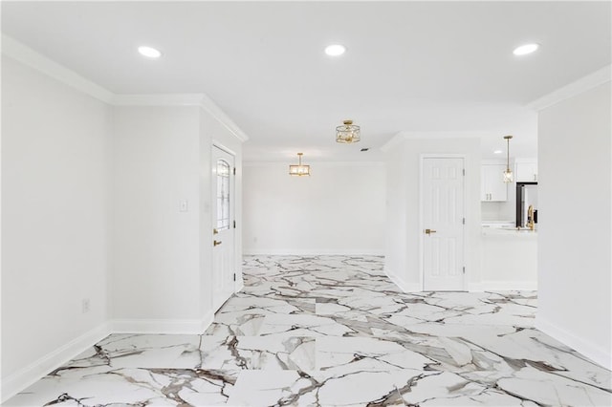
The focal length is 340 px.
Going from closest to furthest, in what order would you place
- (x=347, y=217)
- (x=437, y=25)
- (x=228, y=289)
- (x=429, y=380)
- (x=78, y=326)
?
(x=437, y=25) < (x=429, y=380) < (x=78, y=326) < (x=228, y=289) < (x=347, y=217)

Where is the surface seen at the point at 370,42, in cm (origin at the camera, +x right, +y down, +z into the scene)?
(44, -110, 233)

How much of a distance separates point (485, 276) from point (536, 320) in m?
1.70

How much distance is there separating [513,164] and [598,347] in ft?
20.6

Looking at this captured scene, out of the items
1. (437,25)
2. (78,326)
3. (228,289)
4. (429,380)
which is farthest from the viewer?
(228,289)

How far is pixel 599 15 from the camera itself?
2.00 metres

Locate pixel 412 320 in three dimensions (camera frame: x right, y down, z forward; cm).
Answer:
(124, 137, 396)

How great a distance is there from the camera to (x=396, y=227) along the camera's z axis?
232 inches

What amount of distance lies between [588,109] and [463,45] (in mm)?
1622

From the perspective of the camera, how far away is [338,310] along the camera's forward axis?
4.39 meters

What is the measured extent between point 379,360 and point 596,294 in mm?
1969

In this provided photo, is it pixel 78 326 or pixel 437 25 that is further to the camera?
pixel 78 326

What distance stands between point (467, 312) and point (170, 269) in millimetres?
3573

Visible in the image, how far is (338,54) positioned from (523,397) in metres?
2.78

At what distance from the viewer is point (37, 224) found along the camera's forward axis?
2.62m

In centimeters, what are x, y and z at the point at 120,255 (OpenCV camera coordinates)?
(-195, 55, 359)

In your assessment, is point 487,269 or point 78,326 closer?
point 78,326

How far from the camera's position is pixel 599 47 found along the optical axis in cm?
243

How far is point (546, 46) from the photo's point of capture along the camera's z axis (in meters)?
2.41

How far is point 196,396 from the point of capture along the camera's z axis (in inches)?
93.7

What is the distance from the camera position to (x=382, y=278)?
623 centimetres

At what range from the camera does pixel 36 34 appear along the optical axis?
7.38 feet
